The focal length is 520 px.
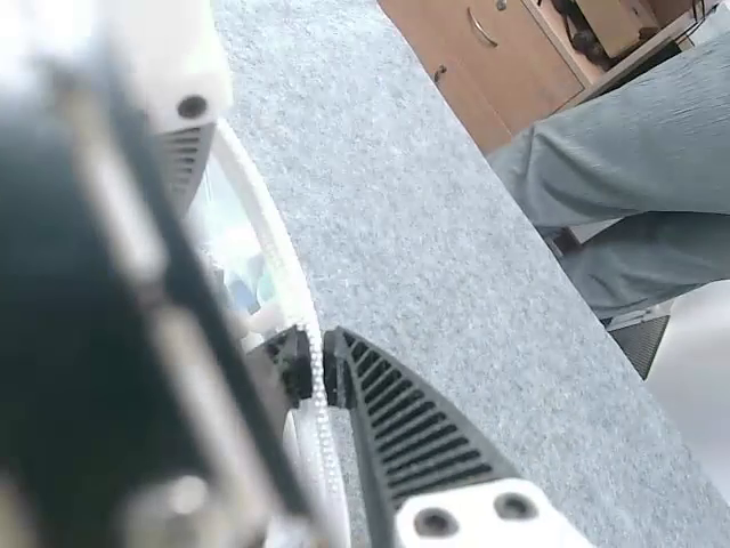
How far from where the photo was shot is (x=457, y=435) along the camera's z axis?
3.57 inches

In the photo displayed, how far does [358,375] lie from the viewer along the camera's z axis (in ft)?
0.370

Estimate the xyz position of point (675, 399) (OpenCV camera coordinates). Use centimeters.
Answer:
(61.8, 25.8, 101.2)

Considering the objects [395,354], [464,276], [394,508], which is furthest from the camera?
[464,276]

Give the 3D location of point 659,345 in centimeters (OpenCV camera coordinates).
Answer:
(70.0, 18.3, 120.8)

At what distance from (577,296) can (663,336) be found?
2.866 ft

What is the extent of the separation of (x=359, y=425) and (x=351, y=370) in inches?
0.65

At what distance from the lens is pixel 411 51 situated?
0.546 meters

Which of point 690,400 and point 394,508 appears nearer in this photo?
point 394,508

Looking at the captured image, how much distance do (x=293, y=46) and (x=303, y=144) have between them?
0.104 meters

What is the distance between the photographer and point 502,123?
151.6 centimetres

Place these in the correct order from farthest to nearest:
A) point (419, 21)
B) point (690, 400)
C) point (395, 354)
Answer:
1. point (419, 21)
2. point (690, 400)
3. point (395, 354)

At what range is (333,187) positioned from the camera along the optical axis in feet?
1.361

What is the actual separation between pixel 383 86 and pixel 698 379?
2.993 feet

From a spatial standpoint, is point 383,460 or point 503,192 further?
point 503,192

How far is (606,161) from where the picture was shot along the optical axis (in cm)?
82.2

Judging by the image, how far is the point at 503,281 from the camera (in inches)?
18.81

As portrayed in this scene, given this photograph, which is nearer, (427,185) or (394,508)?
(394,508)

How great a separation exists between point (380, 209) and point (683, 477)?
39.4 cm

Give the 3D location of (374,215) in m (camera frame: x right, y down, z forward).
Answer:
(0.014, -0.042, 0.427)

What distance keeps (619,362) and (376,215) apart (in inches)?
11.65

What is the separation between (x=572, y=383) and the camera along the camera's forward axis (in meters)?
0.471

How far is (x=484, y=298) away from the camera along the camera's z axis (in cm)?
45.6
